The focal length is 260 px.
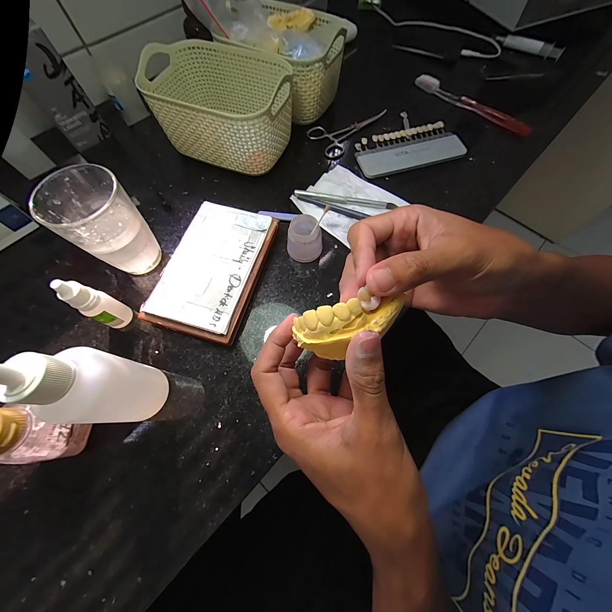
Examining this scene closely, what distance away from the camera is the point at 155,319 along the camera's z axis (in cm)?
25.1

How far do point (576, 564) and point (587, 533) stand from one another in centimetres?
2.0

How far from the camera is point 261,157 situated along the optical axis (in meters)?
0.316

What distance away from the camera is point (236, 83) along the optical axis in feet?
1.140

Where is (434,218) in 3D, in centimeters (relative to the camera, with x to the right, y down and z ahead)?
(8.4, -5.7, 16.9)

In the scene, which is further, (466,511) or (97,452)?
(466,511)

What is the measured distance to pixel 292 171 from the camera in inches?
13.75

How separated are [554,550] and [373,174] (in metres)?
0.380

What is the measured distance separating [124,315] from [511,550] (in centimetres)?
38.1

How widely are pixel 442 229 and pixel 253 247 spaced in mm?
185

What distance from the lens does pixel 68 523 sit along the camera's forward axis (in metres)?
0.202

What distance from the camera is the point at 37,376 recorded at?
0.134 metres

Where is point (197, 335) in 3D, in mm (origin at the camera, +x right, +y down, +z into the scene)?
(-105, 28, 248)

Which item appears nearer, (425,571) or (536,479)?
(425,571)

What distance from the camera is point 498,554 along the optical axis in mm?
196

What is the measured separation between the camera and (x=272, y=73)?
32.1 centimetres

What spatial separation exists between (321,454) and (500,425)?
0.842 feet

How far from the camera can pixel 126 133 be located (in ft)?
1.374

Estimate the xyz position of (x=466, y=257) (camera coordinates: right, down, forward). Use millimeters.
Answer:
(89, -27, 142)

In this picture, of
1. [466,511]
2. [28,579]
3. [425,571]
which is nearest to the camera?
[425,571]

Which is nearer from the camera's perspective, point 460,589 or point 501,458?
point 460,589

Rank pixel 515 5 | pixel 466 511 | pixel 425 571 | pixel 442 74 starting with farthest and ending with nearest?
pixel 515 5
pixel 442 74
pixel 466 511
pixel 425 571

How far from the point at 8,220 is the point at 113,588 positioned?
0.381 meters
